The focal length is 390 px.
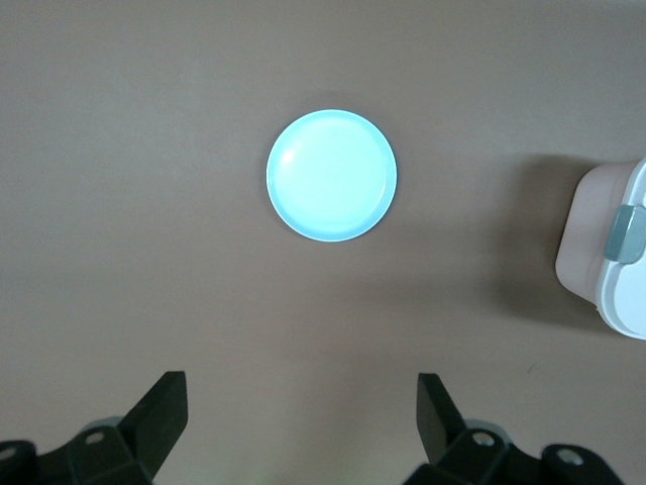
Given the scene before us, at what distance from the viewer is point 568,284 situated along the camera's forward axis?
1.883ft

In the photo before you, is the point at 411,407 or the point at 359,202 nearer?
the point at 359,202

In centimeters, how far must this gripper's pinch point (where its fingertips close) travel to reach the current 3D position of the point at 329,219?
43.1

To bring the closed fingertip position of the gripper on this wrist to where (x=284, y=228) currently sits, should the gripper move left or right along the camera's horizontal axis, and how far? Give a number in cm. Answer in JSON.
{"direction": "left", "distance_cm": 5.3}

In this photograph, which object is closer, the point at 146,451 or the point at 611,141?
the point at 146,451

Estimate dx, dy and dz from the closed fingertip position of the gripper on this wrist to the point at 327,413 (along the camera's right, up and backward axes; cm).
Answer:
(1.3, -21.2, -47.7)

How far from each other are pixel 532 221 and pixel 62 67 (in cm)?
71.9

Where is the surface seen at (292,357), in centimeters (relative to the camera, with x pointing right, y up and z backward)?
(-5.4, -17.5, -62.2)

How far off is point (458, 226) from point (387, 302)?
0.523ft

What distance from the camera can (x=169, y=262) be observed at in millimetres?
592

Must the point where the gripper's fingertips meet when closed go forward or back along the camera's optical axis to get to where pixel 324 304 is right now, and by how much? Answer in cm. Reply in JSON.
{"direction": "forward", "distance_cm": 44.5}

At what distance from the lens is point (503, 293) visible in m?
0.613

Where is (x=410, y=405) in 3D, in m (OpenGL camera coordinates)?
(0.139, -0.261, -0.642)

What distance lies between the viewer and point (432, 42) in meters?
0.548

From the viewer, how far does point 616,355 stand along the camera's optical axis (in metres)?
0.636

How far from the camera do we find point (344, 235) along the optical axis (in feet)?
1.899

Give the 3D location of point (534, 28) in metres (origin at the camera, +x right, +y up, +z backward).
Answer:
(0.294, 0.308, -0.548)

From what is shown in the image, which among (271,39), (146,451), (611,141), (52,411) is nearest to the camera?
(146,451)

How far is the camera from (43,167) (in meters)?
0.564

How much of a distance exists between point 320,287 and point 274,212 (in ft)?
0.440

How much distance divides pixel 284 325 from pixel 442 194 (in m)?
0.315

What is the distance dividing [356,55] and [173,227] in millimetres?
365

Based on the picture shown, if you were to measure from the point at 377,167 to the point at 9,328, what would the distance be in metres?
0.617

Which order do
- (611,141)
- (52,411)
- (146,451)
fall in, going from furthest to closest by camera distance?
(52,411)
(611,141)
(146,451)

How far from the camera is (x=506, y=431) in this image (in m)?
0.655

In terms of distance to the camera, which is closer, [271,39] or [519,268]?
[271,39]

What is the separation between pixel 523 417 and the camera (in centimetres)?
65.1
